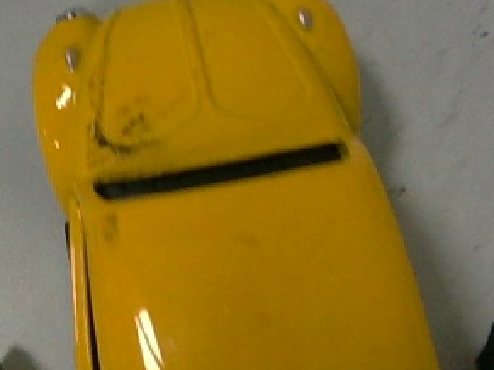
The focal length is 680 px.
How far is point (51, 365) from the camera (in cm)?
10.5
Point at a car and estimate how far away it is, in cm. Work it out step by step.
Position in the image: (243, 330)
Endpoints: (75, 331), (416, 282)
Span in the image = √((416 - 75)² + (331 - 282)²) = 345 px
Real span ≈ 4.3 cm
Distance from the camera = focal length · real span / span in the image = 680 · 4.3 / 345 = 8.5 cm
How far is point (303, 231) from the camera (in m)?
0.083
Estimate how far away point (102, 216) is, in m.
0.084
